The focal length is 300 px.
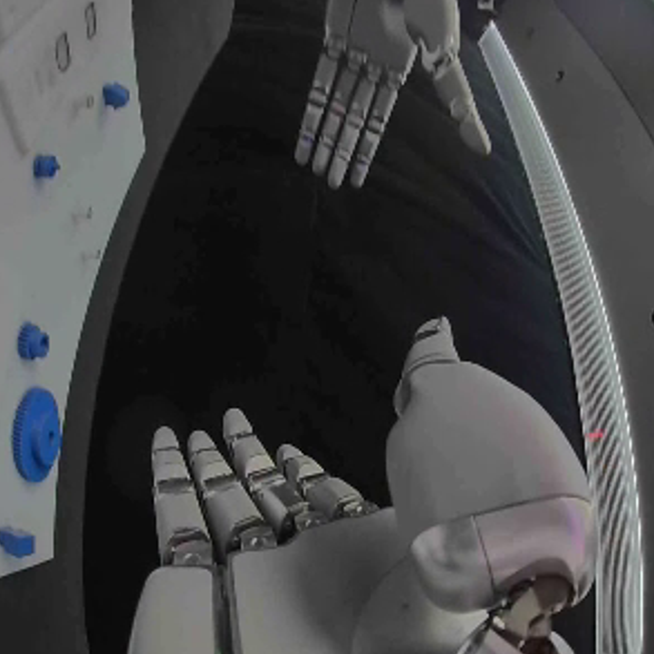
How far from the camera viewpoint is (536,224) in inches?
56.18

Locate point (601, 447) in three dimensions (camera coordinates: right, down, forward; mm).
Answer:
(1184, 427, 908)

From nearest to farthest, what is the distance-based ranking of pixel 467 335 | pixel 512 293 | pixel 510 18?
1. pixel 467 335
2. pixel 512 293
3. pixel 510 18

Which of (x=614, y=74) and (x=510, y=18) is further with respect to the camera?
(x=510, y=18)

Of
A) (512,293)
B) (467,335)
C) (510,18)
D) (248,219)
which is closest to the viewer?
(248,219)

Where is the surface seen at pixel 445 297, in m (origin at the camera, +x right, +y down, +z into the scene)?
(0.391, -0.080, 0.946)

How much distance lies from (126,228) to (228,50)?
93.0 cm

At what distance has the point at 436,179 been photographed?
3.795ft

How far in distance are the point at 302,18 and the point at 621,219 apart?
5.818ft

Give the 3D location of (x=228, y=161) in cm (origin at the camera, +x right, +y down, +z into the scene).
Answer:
(-28.2, -36.5, 78.2)

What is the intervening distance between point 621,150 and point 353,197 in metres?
1.471

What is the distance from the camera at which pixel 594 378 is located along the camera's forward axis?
3.296 ft

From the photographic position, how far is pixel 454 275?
39.32 inches

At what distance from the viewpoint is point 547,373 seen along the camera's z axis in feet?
3.402

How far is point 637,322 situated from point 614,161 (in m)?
0.725

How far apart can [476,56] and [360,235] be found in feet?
8.164

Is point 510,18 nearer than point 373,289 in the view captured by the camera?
No

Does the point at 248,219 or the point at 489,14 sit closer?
the point at 248,219

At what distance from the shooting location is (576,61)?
1.238 meters

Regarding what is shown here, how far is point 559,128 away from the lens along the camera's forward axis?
4.544ft

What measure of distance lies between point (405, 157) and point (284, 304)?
76.9 centimetres

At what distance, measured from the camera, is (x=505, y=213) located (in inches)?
51.41

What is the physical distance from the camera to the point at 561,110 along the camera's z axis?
1370mm
